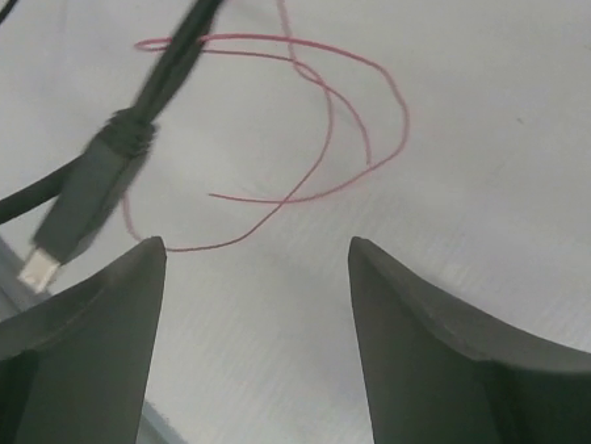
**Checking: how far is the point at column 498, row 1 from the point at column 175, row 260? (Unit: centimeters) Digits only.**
21.5

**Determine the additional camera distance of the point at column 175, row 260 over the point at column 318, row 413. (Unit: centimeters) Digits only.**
4.1

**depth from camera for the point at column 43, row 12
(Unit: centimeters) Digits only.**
36.4

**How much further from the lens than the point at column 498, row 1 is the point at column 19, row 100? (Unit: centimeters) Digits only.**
10.2

